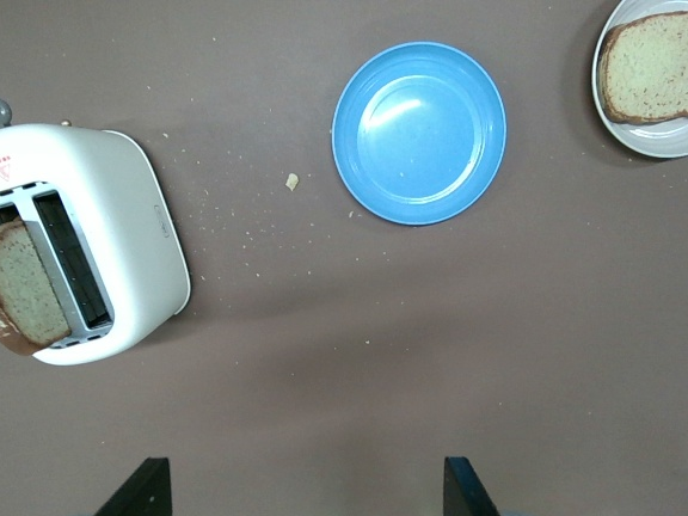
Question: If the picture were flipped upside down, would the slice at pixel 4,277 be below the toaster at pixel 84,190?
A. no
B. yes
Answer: A

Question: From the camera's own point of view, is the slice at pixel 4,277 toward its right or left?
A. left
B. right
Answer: A

